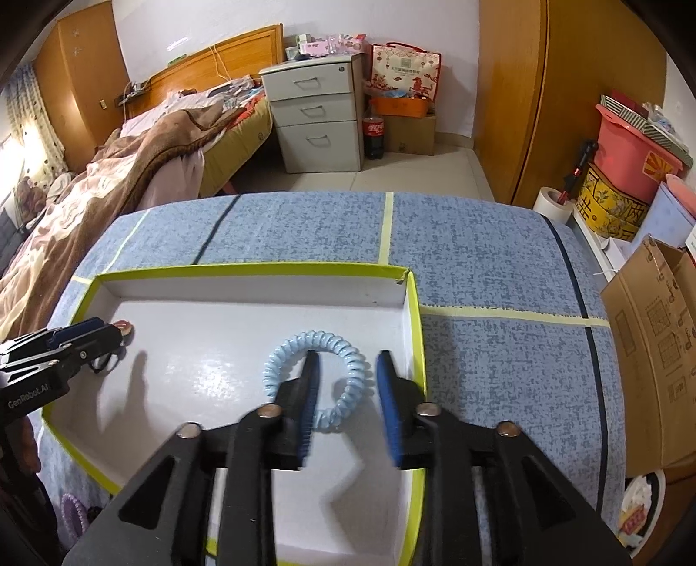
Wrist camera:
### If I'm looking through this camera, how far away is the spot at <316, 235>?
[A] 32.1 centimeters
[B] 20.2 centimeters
[B]

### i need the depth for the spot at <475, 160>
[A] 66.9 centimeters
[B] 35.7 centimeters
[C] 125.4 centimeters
[C]

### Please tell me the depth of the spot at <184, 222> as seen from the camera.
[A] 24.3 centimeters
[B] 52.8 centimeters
[A]

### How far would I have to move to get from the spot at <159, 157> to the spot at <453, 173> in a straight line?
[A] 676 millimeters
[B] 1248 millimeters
[B]

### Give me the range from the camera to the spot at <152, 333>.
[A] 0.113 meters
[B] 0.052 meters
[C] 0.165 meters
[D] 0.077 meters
[C]

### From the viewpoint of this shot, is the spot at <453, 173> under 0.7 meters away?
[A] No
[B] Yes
[A]

